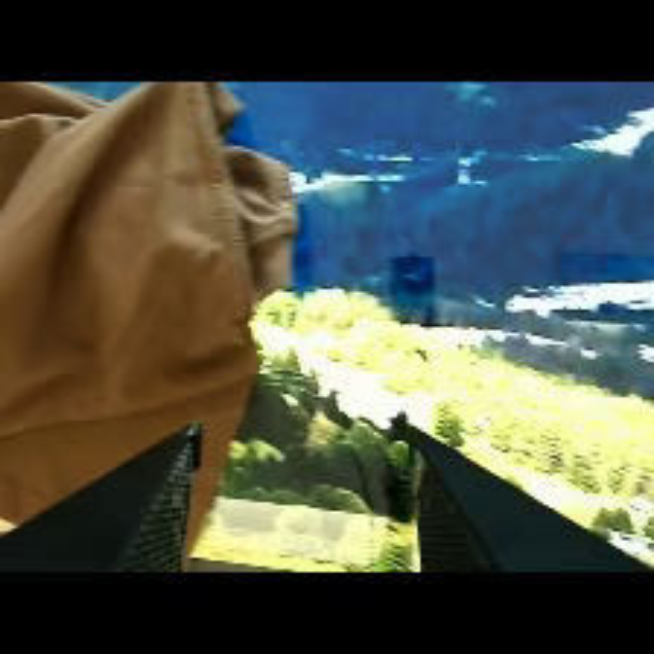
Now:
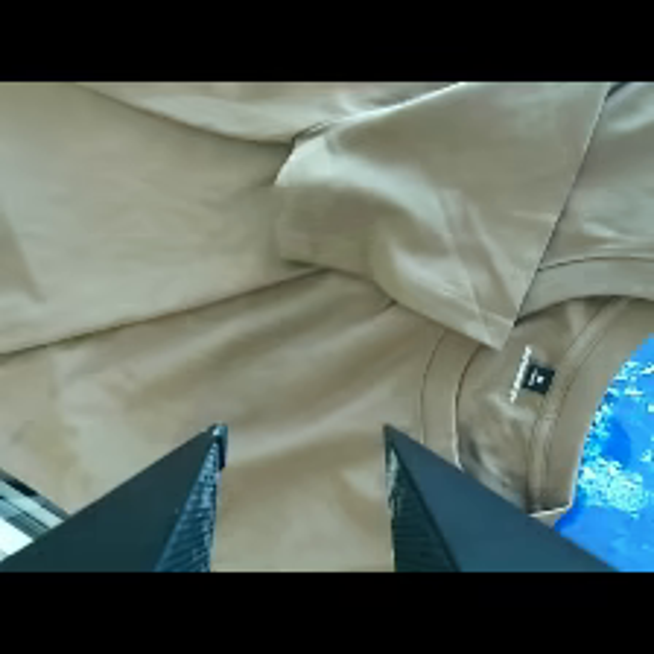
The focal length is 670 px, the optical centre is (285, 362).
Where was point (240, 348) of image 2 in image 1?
out of view
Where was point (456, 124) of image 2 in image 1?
out of view
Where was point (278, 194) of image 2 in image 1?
out of view
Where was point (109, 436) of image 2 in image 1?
out of view
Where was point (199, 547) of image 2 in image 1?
on the gripper
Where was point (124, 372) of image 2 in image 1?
out of view
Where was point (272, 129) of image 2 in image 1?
out of view
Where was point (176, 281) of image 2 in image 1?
out of view
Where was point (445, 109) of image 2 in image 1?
out of view
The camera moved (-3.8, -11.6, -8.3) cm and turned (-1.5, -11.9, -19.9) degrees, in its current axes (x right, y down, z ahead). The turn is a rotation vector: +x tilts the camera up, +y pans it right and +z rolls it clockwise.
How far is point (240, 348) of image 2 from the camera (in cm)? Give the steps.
Same point in image 1: out of view, so can't triangulate
Depth ≈ 45.1 cm
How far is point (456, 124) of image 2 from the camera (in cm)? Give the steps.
Same point in image 1: out of view, so can't triangulate
Depth ≈ 39.6 cm
